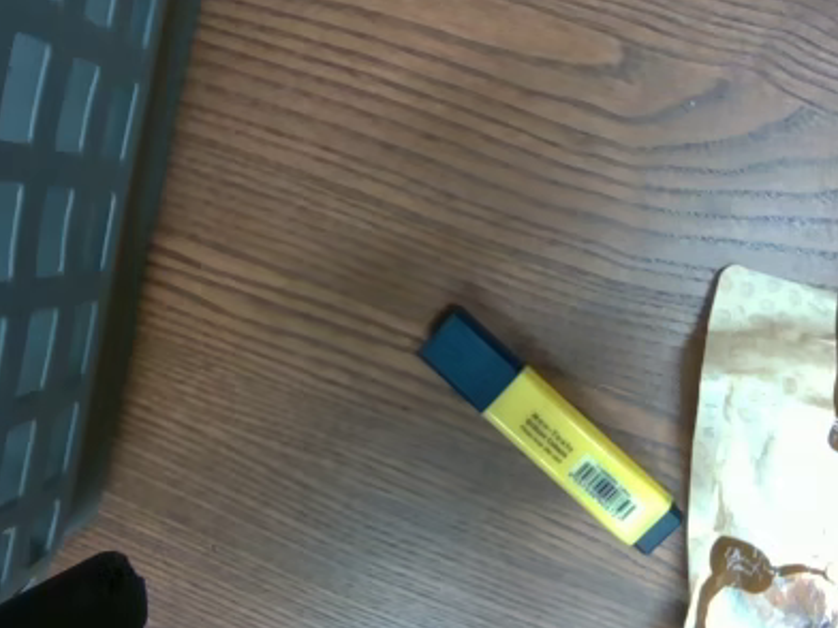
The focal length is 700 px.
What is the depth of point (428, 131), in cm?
25.8
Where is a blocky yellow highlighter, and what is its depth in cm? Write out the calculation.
Pixel: (477, 366)
Edges: (437, 327), (665, 536)
Apparent span = √((665 - 437)² + (536 - 327)²) = 309 px
Real span ≈ 11.4 cm
Depth = focal length × real span / apparent span = 700 × 11.4 / 309 = 25.8 cm
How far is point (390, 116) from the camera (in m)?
0.258
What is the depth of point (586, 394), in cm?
26.6
